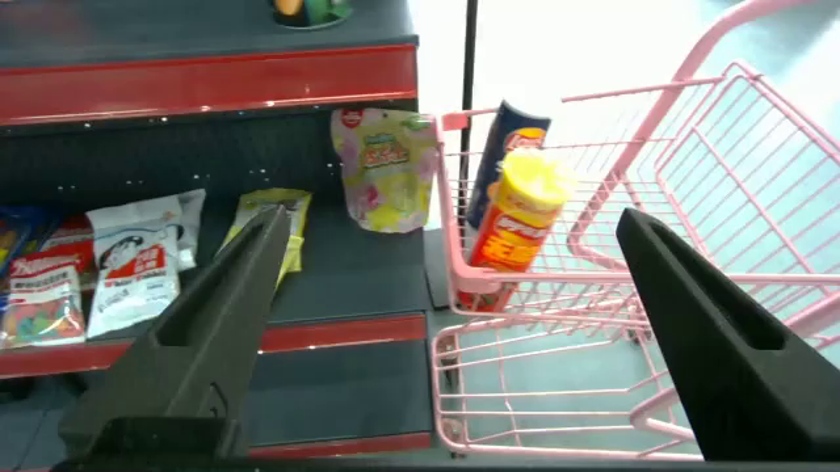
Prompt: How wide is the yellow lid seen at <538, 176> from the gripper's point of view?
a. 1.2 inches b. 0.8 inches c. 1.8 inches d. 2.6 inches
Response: d.

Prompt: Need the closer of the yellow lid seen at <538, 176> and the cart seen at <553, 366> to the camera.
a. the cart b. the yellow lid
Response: b.

